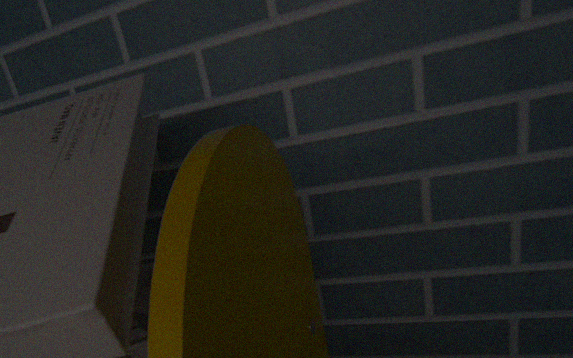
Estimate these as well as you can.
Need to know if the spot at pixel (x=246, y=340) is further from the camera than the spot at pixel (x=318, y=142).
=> No.
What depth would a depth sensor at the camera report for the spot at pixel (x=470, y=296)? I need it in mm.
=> About 376 millimetres.
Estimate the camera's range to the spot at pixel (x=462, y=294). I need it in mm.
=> About 376 millimetres.
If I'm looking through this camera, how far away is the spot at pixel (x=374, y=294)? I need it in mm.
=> About 389 millimetres.
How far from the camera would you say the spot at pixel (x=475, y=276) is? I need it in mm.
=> About 371 millimetres.
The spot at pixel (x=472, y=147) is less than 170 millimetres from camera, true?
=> No.
